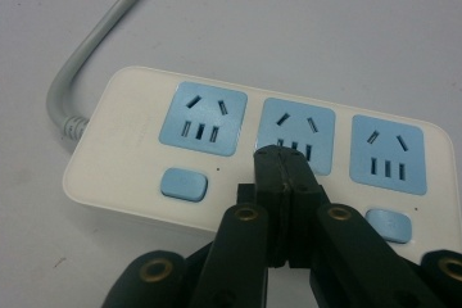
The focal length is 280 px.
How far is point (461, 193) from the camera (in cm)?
15.1
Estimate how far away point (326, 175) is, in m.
0.119
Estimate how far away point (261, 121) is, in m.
0.128
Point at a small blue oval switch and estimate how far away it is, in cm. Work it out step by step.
Location: (184, 184)
Edges: (161, 179), (205, 189)
Size in pixels = √((205 - 161)² + (189 - 179)²) = 45 px
Actual size ≈ 1.8 cm
Distance from the camera = focal length · actual size / size in pixels = 280 · 1.8 / 45 = 11.2 cm
